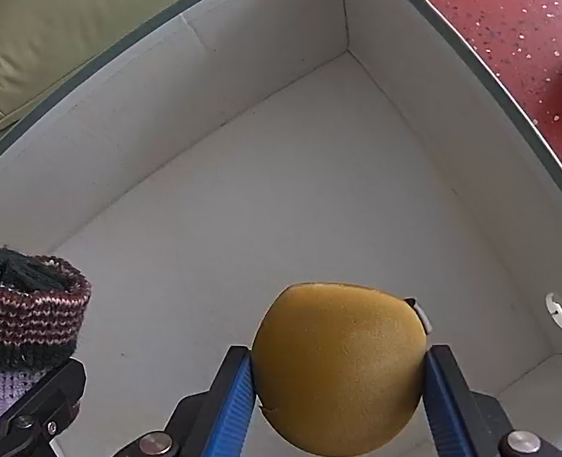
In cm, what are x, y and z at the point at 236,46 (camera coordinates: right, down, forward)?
(-2.2, -8.3, 19.1)

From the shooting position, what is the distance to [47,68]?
0.489 meters

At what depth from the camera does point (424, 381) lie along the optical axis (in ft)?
0.344

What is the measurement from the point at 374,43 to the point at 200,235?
0.434 ft

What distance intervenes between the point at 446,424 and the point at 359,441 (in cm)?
3.0

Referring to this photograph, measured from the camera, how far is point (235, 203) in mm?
235

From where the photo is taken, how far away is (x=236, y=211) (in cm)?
23.4

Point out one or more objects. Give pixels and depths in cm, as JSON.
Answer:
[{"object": "mustard-yellow round sponge", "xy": [338, 368], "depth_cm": 10.3}, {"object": "white box", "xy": [493, 101], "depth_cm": 12.5}]

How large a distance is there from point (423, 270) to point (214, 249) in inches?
4.22

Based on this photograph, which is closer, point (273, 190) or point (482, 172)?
point (482, 172)

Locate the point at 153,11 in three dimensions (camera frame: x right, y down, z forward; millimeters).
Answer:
(-162, -263, 480)

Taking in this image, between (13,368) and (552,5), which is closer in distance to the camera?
(13,368)

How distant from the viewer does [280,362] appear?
108mm

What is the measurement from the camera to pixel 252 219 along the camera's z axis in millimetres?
231

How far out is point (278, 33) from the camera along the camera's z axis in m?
0.197

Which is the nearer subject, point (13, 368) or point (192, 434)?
point (192, 434)

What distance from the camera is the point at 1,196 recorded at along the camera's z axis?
0.183 meters

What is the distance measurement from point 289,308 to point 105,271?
0.556 feet
